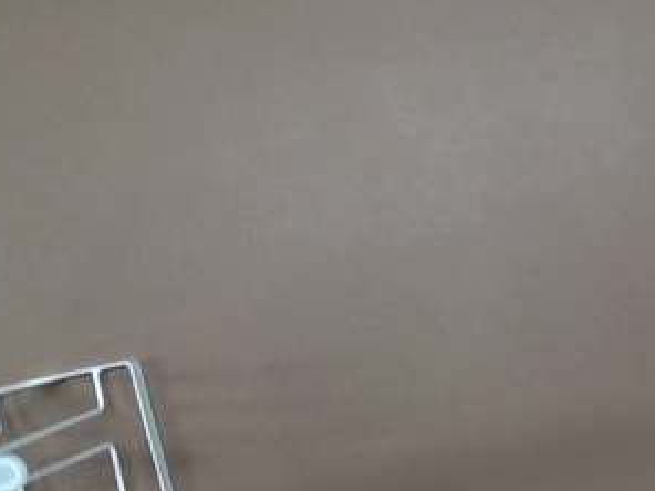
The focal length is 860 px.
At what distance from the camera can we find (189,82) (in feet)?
1.919

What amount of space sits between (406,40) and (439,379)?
21.6 centimetres

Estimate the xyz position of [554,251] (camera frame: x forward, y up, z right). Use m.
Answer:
(0.538, -0.003, 0.145)

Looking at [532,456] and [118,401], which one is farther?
[118,401]

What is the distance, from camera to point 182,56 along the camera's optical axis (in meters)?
0.585

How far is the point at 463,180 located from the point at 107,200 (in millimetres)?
235

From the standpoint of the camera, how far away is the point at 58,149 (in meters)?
0.602

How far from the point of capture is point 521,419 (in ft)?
1.776

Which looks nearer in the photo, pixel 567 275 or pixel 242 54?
pixel 567 275

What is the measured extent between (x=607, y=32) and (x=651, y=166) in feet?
0.286

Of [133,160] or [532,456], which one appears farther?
[133,160]

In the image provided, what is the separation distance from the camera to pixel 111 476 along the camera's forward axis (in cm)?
59.4

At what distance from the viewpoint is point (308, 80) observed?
1.868 ft

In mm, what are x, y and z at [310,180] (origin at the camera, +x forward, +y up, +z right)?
(569, 41, -9)

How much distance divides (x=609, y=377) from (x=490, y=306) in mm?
90

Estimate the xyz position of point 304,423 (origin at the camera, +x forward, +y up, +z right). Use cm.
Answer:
(56.9, -11.9, -1.5)

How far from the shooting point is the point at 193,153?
0.584 metres

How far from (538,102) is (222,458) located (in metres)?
0.312

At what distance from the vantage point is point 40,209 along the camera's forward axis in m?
0.604

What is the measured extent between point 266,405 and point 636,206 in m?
0.273

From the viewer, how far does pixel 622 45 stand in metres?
0.531
